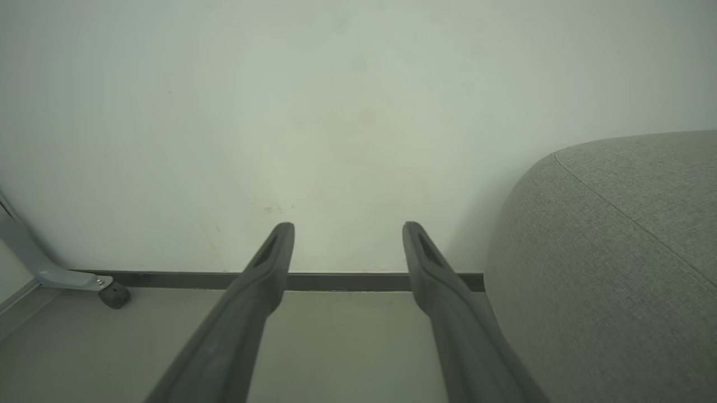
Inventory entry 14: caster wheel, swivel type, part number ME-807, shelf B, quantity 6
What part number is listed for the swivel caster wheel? ME-807
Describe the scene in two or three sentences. The view faces a plain, pale wall with a few faint marks, meeting a grey floor at a dark skirting strip. A rounded, grey fabric-covered piece of furniture fills the lower right, and a metal leg with a dark caster wheel stands at the left. Two grey gripper fingers reach in from the bottom.
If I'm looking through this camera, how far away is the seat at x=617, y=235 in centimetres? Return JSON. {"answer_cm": 19.5}
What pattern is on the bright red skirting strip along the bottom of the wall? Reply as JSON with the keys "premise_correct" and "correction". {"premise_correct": false, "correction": "The skirting strip is dark grey, not bright red, and it looks plain."}
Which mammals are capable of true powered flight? Bats
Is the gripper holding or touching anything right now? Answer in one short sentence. No, the gripper's fingers are open with nothing between them.
